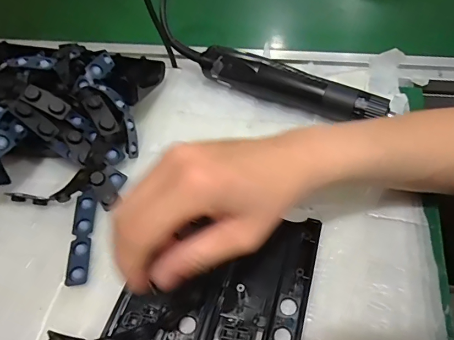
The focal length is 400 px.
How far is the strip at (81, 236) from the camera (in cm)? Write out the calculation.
Edge pixels: (89, 189), (75, 286)
Actual span parallel to the image plane ~ 8.3 cm
Apparent span = sqrt((89 - 75)**2 + (286 - 189)**2) = 98 px
Depth = focal length * actual span / apparent span = 400 * 8.3 / 98 = 33.9 cm
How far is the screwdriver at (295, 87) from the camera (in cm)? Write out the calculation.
Edge pixels: (200, 54), (389, 113)
Actual span parallel to the image plane ~ 20.4 cm
Apparent span = sqrt((389 - 200)**2 + (113 - 54)**2) = 198 px
Depth = focal length * actual span / apparent span = 400 * 20.4 / 198 = 41.2 cm
